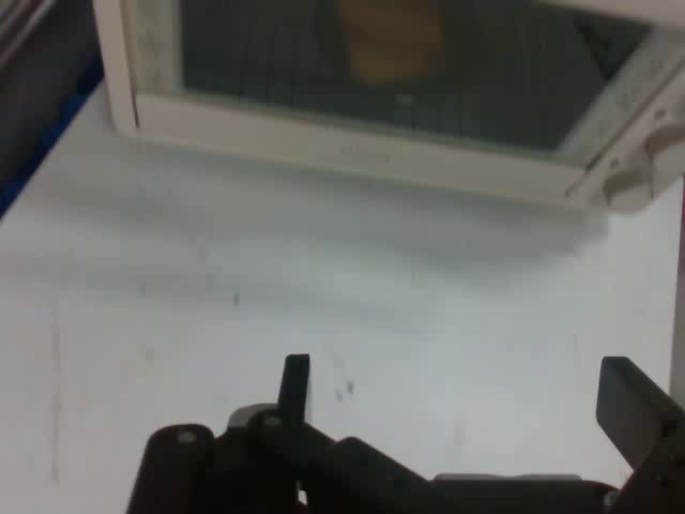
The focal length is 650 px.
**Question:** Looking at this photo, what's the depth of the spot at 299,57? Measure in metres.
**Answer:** 0.51 metres

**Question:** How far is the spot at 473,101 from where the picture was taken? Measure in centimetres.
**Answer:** 54 centimetres

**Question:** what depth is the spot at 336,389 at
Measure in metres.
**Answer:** 0.53 metres

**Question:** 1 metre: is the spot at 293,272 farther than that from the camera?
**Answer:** no

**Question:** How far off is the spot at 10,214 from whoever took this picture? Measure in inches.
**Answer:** 21 inches

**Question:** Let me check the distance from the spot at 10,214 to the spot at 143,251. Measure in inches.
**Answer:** 4 inches

